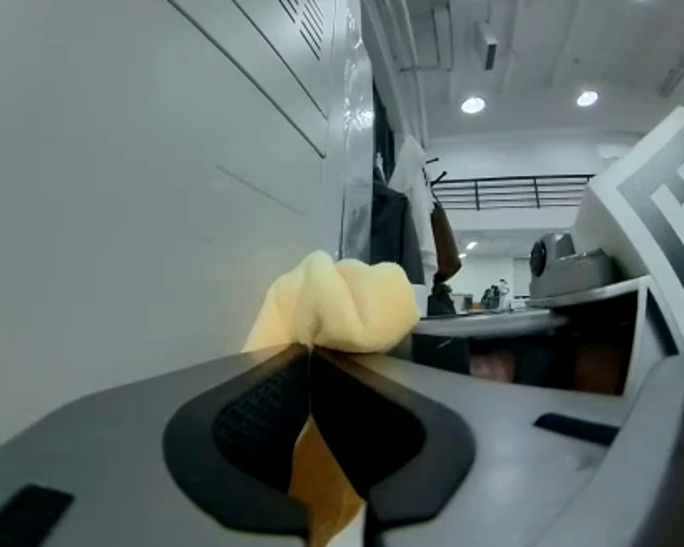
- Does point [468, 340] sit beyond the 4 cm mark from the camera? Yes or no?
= Yes
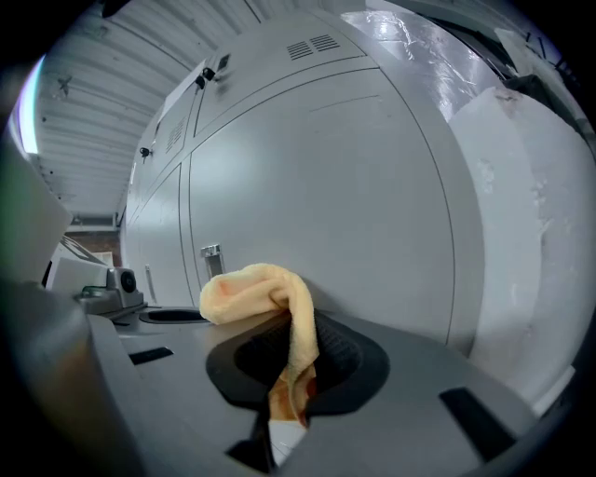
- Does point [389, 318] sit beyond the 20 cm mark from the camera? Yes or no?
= No
